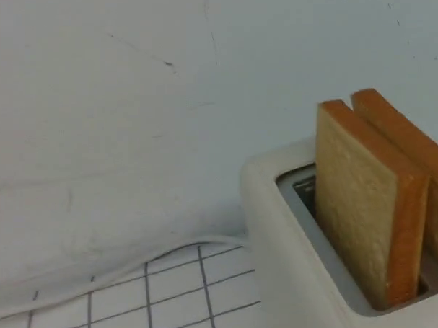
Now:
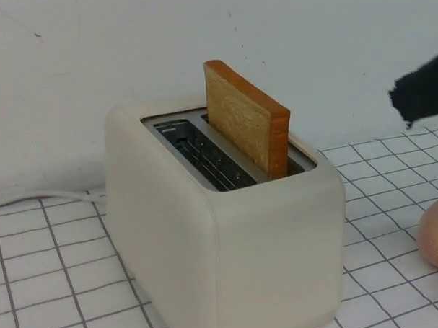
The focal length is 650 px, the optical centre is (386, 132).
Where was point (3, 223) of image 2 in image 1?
[158, 284]
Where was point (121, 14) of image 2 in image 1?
[258, 27]
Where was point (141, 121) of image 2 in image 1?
[276, 181]
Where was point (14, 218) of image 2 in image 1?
[169, 276]
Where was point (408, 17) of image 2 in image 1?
out of view
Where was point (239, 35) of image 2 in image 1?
[403, 31]
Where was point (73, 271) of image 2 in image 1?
out of view
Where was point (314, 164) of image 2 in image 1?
out of view
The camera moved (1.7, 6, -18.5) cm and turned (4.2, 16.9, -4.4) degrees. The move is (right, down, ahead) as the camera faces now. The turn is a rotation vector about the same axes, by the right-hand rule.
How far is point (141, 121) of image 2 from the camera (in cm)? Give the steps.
Same point in image 1: (276, 181)
Lens distortion: small
Corrected for the turn = (276, 181) rotated by (-4.2, -16.9, 4.4) degrees = (54, 220)
Disparity in y = 220 − 121 = 99 px
Pixels from centre = 220 − 132 = 88 px
Depth = (focal length × move down − pixels from centre × move ahead) ÷ disparity = (650 × 6 − 88 × (-18.5)) ÷ 99 = (3900 − (-1628)) ÷ 99 = 5528 ÷ 99 = 55.8 cm
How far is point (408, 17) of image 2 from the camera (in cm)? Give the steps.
Same point in image 1: out of view, so can't triangulate
Estimated depth ≈ 90.1 cm
